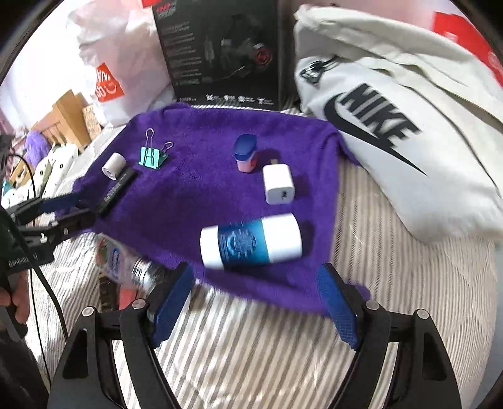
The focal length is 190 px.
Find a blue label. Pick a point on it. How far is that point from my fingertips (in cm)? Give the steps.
Where the fingertips would meet: at (257, 267), depth ≈ 12.9 cm
Blue label: at (241, 243), depth ≈ 13.8 cm
Forward = object depth - fingertip depth = 13.8 - 12.9 = 0.9 cm
Right of the fingertips ≈ -1.1 cm
Down from the fingertips ≈ -1.5 cm
Straight-line distance = √(forward² + right² + down²) = √(0.9² + (-1.1)² + (-1.5)²) = 2.1 cm
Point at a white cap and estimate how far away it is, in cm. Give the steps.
Position in the image: (282, 232)
Edges: (278, 215), (287, 260)
Apparent size = √((287 - 278)² + (260 - 215)²) = 46 px
Actual size ≈ 3.5 cm
Depth = focal length · actual size / apparent size = 190 · 3.5 / 46 = 14.5 cm
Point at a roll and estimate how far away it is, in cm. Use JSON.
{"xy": [114, 166], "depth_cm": 21.8}
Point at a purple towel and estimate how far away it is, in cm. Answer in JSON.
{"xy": [198, 189], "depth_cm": 20.8}
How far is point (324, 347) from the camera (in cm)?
12.6
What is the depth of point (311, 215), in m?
0.181
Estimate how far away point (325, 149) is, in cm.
19.4
